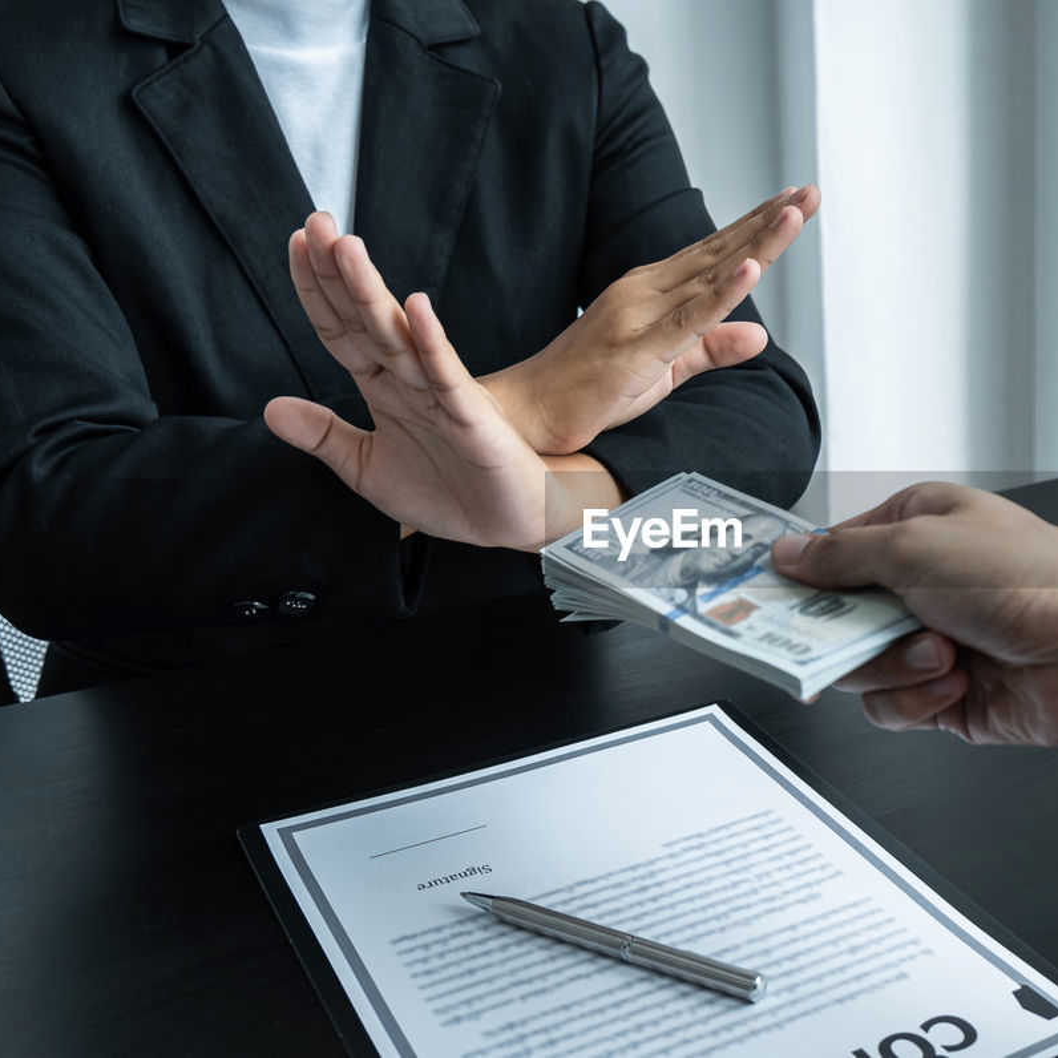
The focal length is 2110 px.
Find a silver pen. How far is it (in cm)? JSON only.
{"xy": [622, 944], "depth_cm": 72.2}
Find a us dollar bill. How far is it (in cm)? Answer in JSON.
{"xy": [717, 585], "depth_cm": 82.2}
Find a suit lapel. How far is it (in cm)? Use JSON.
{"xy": [239, 177], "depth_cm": 115.2}
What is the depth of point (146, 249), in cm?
112.7
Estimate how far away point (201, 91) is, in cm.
114.6
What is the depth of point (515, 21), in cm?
127.0
